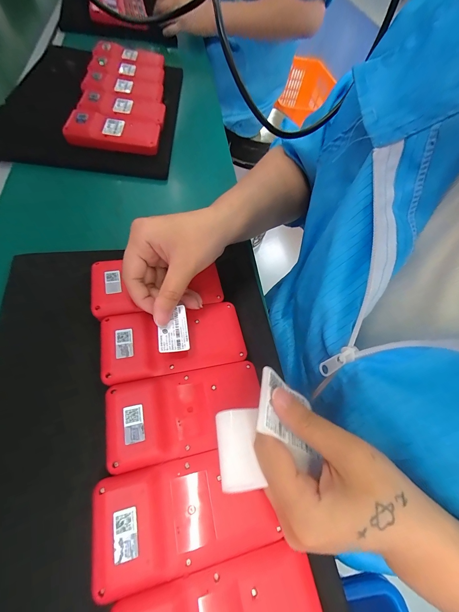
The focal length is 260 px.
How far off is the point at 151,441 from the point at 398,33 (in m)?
0.33

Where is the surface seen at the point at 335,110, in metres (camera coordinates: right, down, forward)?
(0.088, -0.162, 0.218)

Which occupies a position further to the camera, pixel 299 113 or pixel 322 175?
pixel 299 113

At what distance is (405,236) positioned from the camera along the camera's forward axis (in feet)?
0.58

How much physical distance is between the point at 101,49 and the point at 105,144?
0.866 feet

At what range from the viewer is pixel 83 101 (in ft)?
1.25

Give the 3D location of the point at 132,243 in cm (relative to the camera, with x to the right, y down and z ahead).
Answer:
(-7.5, -4.8, 20.3)

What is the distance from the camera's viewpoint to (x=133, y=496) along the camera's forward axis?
17.2 centimetres

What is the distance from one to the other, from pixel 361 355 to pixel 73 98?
601mm

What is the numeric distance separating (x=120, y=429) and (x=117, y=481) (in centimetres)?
3.2

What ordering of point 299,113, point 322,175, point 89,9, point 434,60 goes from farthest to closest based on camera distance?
point 299,113, point 89,9, point 322,175, point 434,60

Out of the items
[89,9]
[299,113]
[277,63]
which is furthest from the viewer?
[299,113]

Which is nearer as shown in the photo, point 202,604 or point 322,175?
point 202,604

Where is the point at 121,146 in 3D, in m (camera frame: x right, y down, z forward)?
(-0.149, -0.221, 0.364)

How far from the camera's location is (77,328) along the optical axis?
28.9 cm

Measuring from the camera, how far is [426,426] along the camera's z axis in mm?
145

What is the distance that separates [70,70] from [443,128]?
0.58 meters

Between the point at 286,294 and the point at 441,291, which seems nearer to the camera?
the point at 441,291

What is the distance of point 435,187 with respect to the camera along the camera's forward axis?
0.537 ft

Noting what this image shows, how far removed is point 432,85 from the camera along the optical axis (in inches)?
5.90

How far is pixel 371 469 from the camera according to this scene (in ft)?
0.46

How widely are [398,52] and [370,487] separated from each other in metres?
0.26

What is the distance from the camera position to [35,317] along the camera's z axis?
10.44 inches
